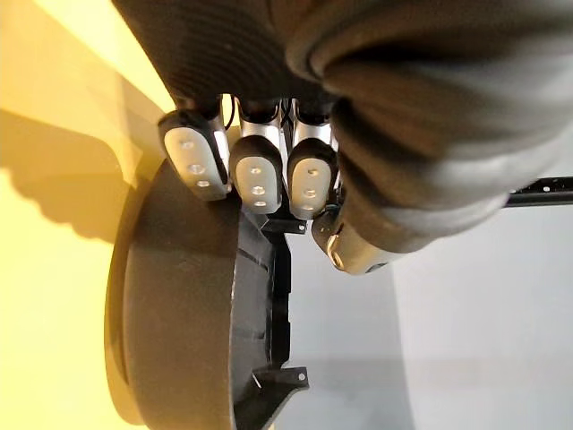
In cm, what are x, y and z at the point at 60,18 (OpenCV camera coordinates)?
(-8.0, -7.0, 8.8)

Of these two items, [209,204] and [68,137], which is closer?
[68,137]

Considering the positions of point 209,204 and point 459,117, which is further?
point 209,204

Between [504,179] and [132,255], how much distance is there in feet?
0.41

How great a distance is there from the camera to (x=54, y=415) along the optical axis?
82 mm

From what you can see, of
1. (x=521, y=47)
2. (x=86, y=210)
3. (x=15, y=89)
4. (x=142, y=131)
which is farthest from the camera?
(x=142, y=131)

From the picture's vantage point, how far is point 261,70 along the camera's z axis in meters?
0.07

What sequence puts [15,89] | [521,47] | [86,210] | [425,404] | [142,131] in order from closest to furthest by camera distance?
[521,47] < [15,89] < [86,210] < [142,131] < [425,404]

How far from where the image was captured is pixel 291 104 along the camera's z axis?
107mm

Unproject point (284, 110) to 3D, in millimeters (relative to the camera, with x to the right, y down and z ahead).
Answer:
(-5, -50, 117)

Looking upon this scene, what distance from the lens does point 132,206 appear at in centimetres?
12.2

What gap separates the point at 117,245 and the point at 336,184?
9.6cm

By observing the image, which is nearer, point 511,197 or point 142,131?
point 142,131

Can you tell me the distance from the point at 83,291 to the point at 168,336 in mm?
34

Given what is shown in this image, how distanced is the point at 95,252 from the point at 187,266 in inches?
1.36

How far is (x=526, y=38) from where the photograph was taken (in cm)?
3.8

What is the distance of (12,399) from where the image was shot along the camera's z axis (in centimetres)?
7.1

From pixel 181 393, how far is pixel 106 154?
0.323 ft

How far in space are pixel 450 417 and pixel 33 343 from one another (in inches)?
30.86

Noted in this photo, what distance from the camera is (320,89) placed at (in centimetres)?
7.2

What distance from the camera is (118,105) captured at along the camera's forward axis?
11.5cm

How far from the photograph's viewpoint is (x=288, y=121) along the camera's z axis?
12.9cm

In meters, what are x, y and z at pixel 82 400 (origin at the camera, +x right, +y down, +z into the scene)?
(-0.076, 0.063, 0.095)
